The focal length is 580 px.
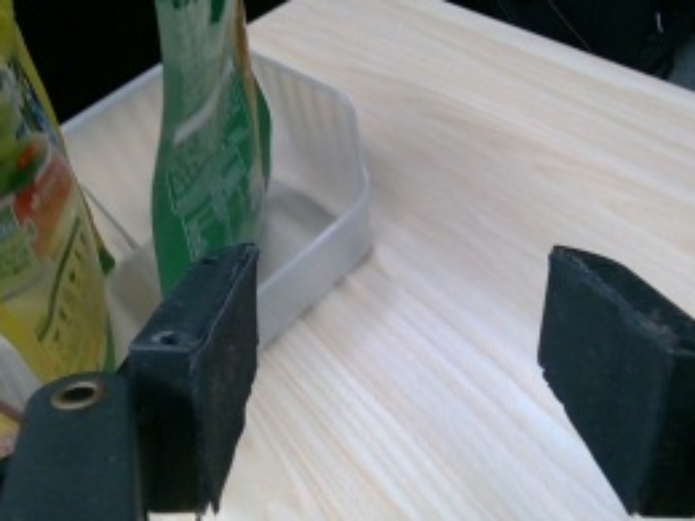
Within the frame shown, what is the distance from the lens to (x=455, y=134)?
388 millimetres

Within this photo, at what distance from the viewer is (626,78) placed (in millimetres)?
390

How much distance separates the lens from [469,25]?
466 mm

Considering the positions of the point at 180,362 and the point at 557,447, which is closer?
the point at 180,362

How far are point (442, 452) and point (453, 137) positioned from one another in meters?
0.21

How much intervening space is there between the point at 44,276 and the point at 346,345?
0.478 feet

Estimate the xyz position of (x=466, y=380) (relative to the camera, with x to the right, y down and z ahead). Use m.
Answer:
(0.057, 0.057, 0.279)

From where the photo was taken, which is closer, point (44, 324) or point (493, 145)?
point (44, 324)

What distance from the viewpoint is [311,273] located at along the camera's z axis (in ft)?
0.96

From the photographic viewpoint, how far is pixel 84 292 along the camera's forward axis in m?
0.27

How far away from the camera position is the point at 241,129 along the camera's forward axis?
0.914ft

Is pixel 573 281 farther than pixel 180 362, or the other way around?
pixel 573 281

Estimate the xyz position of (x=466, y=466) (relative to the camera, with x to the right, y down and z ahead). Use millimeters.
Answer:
(52, 89, 255)

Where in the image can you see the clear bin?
[335,209]

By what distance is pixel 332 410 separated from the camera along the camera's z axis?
0.28 meters

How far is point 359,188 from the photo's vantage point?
31.3 centimetres

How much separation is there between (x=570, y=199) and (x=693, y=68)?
135.7 centimetres

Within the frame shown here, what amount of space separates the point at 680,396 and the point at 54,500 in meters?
0.07
